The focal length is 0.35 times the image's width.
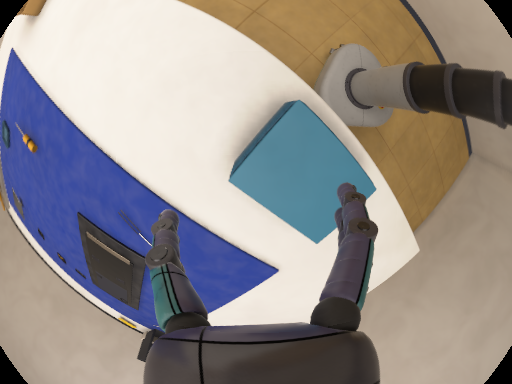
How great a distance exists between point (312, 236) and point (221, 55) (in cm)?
27.2

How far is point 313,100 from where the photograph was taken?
21.0 centimetres

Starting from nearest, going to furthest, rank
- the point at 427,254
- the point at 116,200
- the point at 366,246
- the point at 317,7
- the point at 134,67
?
the point at 366,246 < the point at 134,67 < the point at 116,200 < the point at 317,7 < the point at 427,254

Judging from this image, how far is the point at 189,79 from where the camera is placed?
7.69 inches

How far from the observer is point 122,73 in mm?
178

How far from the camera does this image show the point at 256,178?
196mm

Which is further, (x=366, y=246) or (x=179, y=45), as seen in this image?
(x=179, y=45)

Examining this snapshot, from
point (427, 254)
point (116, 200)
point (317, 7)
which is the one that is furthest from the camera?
point (427, 254)

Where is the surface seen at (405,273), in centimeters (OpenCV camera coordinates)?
(142.1, 77.5, 116.5)

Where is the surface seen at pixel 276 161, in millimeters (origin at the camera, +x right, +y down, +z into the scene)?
(22, -32, 187)

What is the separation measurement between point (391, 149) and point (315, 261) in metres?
1.099

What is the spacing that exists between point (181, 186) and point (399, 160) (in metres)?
1.380

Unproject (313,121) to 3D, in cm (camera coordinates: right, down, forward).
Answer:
(5.9, -7.2, 16.7)

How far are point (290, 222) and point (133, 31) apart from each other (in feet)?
1.220

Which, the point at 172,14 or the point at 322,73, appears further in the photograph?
the point at 322,73

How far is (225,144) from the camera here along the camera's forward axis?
0.239 m

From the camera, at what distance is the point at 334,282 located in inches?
1.51

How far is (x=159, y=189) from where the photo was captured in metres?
0.269

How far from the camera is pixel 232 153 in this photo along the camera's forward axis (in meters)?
0.244

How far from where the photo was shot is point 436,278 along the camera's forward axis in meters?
0.852

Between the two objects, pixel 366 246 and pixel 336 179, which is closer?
pixel 366 246

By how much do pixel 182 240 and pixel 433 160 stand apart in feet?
5.940

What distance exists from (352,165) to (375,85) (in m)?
0.479
